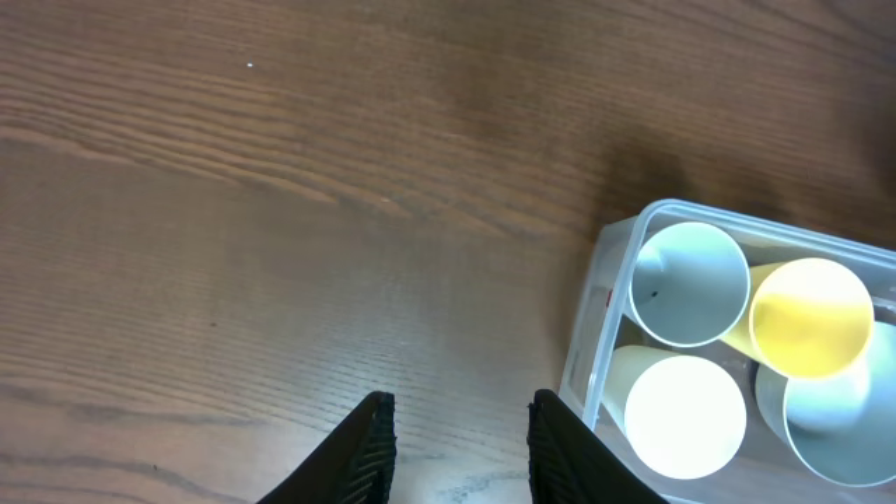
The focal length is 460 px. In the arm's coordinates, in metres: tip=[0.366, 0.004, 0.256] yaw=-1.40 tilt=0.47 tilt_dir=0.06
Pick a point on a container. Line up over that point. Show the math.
Container: pixel (766, 475)
Where the gripper would land: (431, 298)
Error right in the picture: about 0.282 m
Error up in the picture: about -0.147 m
Picture right, in the arm's axes = (cos(yaw), sin(yaw)) = (cos(-1.40), sin(-1.40)) = (0.170, -0.985)
Picture up, in the arm's axes = (-sin(yaw), cos(yaw)) = (0.985, 0.170)
Move = error right * picture right + error up * picture up = 0.282 * (0.170, -0.985) + (-0.147) * (0.985, 0.170) = (-0.097, -0.303) m
Goal = tip + move = (0.366, 0.004) + (-0.097, -0.303) = (0.269, -0.299) m
Length of the move = sqrt((-0.097)^2 + (-0.303)^2) = 0.318 m
Lined up to begin with (within 0.02 m)? 0.318 >= 0.02, so no
